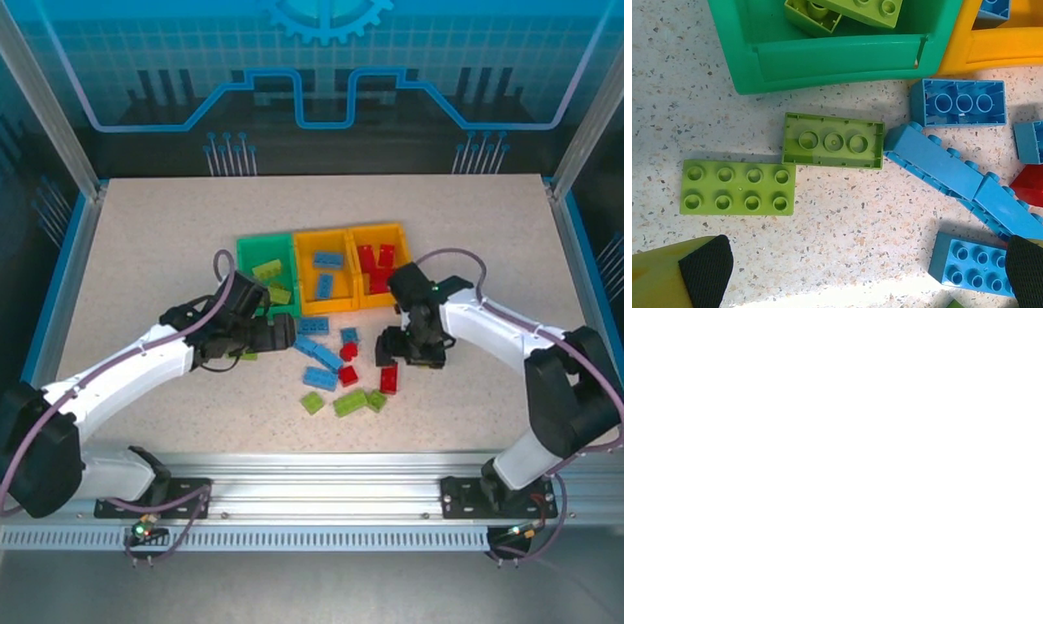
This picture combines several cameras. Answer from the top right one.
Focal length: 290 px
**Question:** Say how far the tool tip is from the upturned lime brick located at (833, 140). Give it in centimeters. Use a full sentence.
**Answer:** The straight-line distance between the gripper tips and the upturned lime brick located at (833, 140) is 10.3 centimeters.

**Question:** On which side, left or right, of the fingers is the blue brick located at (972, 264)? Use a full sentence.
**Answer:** In this image, the blue brick located at (972, 264) sits on the gripper's right.

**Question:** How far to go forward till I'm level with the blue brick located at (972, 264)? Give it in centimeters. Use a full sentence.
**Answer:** Only counting the approach direction, the blue brick located at (972, 264) is forward of the fingertip plane by 7.4 centimeters.

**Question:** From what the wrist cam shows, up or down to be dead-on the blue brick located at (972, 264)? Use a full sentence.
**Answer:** As shown by the wrist cam, the gripper reaches the blue brick located at (972, 264) in aim by moving down.

